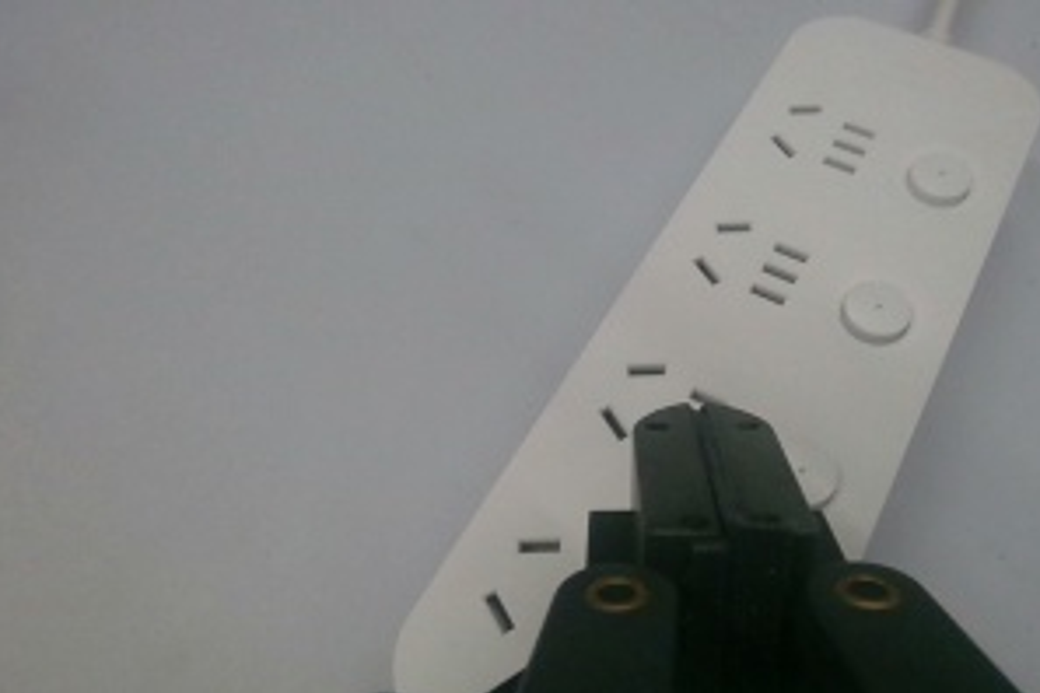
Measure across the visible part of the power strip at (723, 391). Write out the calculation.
Real size ≈ 6.6 cm
Edges: (607, 315), (884, 498)
Apparent size = √((884 − 607)² + (498 − 315)²) = 332 px
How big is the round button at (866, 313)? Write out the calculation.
Real size ≈ 1.4 cm
Edges: (842, 313), (912, 313)
Apparent size = 912 − 842 = 70 px
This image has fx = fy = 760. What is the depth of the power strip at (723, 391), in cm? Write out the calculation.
Depth = focal length × real size ÷ apparent size = 760 × 6.6 ÷ 332 = 15.1 cm
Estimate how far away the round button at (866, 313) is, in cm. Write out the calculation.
Depth = focal length × real size ÷ apparent size = 760 × 1.4 ÷ 70 = 15.2 cm
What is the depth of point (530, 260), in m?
0.206
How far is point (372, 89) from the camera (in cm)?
23.6
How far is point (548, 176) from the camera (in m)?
0.219
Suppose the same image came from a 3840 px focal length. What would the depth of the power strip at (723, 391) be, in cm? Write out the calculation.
Depth = focal length × real size ÷ apparent size = 3840 × 6.6 ÷ 332 = 76.3 cm
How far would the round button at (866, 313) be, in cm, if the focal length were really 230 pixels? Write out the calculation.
Depth = focal length × real size ÷ apparent size = 230 × 1.4 ÷ 70 = 4.6 cm
